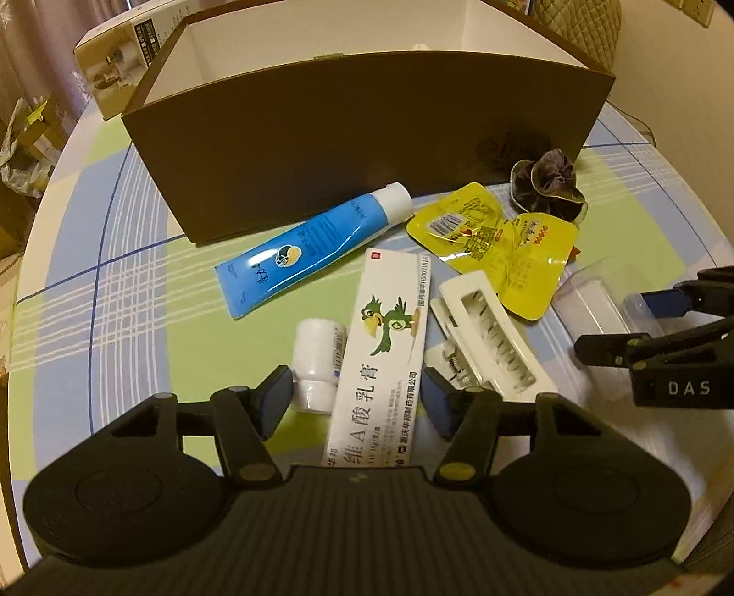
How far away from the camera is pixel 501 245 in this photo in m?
0.210

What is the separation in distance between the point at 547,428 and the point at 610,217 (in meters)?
0.278

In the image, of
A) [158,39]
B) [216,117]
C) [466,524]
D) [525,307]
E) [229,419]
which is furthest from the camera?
[158,39]

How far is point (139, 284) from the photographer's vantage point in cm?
22.3

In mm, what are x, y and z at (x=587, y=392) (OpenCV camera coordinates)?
(145, 64, 176)

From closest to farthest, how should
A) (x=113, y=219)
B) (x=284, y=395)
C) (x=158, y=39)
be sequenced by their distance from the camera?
1. (x=284, y=395)
2. (x=113, y=219)
3. (x=158, y=39)

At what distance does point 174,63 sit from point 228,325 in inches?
9.19

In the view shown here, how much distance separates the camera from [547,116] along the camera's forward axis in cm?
20.5

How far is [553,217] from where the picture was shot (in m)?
0.211

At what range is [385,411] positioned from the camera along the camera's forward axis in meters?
0.153

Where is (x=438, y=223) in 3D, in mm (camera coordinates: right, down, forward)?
(56, -48, 233)

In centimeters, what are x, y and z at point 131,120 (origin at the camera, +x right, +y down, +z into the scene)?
(-12.0, -9.1, 13.6)

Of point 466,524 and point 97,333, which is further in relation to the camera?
point 97,333

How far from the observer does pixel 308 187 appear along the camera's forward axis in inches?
8.68

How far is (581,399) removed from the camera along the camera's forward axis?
174 millimetres

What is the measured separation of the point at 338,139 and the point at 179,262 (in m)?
0.146

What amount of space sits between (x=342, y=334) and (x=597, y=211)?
0.847 ft

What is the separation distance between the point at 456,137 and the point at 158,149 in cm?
19.0

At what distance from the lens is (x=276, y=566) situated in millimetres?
37

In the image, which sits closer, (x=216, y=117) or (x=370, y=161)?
(x=216, y=117)

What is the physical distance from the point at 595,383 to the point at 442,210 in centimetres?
16.3

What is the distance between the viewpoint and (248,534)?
0.043 m

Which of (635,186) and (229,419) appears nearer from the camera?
(229,419)
